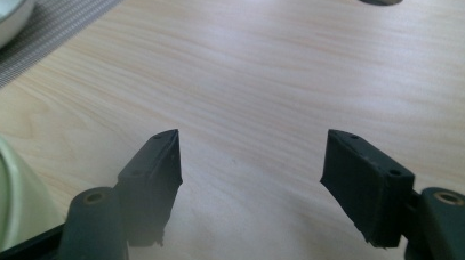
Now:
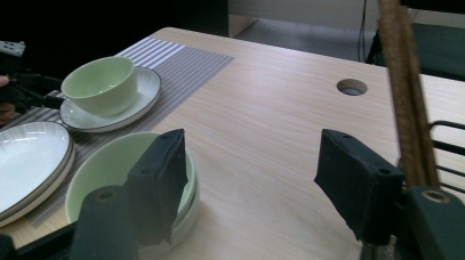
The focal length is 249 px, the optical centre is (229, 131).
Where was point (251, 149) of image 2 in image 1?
[212, 108]
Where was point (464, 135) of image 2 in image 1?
out of view
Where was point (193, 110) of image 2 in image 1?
[102, 41]
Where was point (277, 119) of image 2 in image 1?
[256, 48]
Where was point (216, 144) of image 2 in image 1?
[141, 101]
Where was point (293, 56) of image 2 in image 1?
out of view
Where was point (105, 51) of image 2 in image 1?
out of view
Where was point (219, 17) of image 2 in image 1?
out of view
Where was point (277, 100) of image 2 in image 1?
[253, 18]
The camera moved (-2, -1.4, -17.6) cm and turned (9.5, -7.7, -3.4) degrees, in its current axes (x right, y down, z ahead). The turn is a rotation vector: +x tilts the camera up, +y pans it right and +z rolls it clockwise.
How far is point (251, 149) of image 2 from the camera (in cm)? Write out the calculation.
In image 1: (212, 108)
Lens distortion: small
Without the rotation = (212, 108) rotated by (-9.5, 7.7, 3.4) degrees = (246, 149)
Disparity in x = 246 - 251 = -5 px, too small to triangulate
Depth ~ 35.2 cm
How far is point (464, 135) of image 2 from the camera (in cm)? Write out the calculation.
In image 1: out of view, so can't triangulate
Depth ~ 32.5 cm
